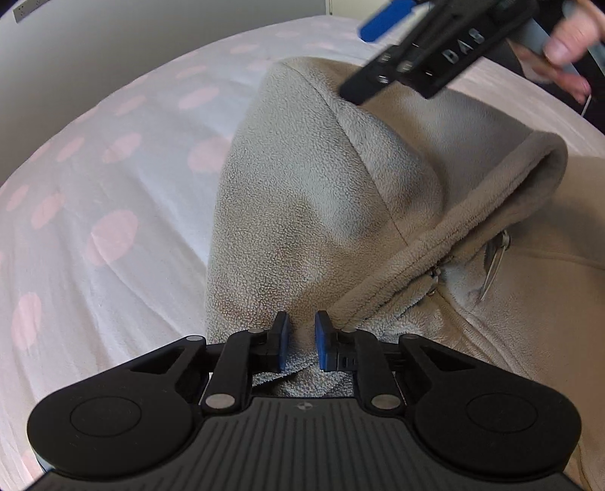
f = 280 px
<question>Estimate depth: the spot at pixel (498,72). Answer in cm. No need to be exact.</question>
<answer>44 cm</answer>
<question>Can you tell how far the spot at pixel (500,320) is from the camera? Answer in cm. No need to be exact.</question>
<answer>16 cm</answer>
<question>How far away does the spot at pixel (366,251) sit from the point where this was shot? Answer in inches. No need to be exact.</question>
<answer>6 in</answer>
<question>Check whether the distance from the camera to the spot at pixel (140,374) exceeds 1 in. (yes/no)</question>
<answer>Yes</answer>
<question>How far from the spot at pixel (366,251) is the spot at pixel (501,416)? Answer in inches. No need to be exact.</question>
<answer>5 in</answer>
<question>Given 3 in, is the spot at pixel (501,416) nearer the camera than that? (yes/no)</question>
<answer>Yes</answer>
